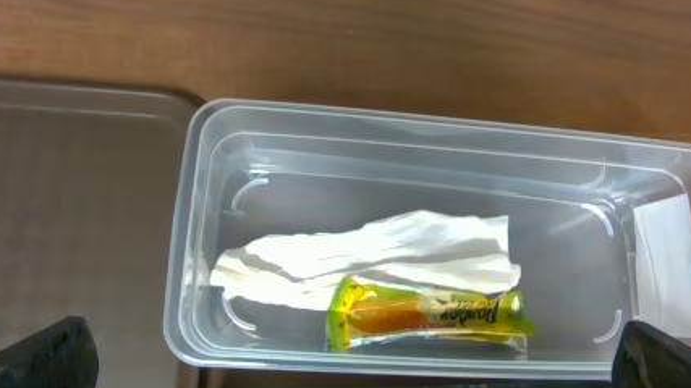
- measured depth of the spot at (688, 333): 330 mm
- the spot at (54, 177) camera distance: 352 mm
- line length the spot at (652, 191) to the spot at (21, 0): 475 mm
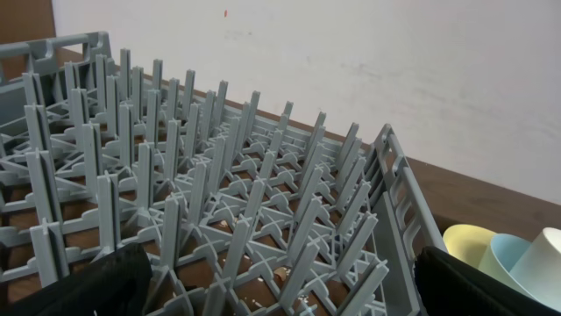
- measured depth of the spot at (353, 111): 589 mm
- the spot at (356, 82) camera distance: 559 mm
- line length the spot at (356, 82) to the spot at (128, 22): 462 mm
